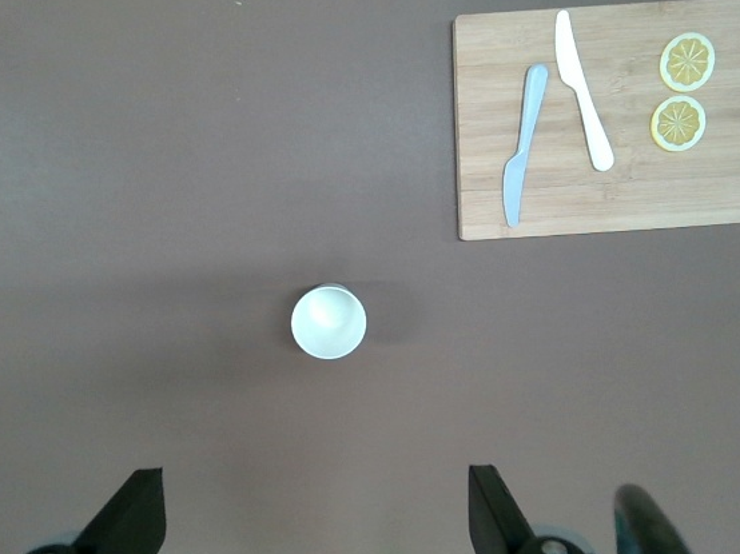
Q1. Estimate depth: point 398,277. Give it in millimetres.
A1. approximately 603 mm

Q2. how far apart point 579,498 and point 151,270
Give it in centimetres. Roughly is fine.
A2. approximately 60 cm

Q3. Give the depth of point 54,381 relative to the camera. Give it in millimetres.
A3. approximately 603 mm

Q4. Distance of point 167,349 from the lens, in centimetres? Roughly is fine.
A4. approximately 60 cm

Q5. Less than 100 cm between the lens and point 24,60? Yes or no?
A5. yes

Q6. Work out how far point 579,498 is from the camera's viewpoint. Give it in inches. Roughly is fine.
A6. approximately 26 in

